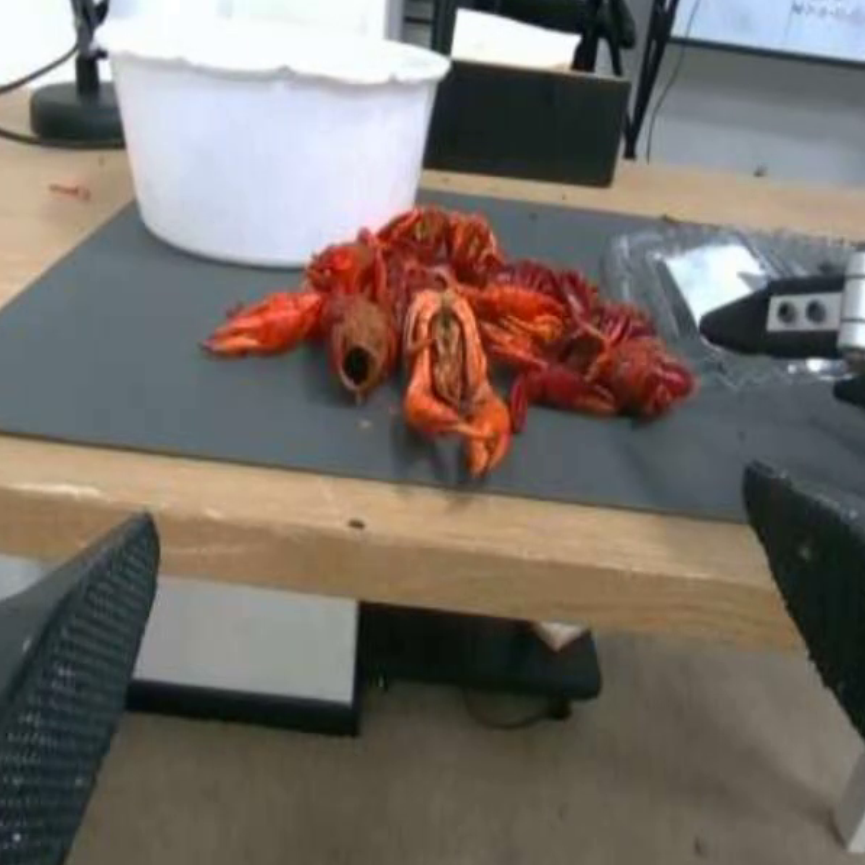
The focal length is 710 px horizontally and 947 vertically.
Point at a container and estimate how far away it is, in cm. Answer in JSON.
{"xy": [274, 134], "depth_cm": 38.9}
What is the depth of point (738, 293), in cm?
38.4
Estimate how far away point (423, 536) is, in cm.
25.1
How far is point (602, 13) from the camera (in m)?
1.796
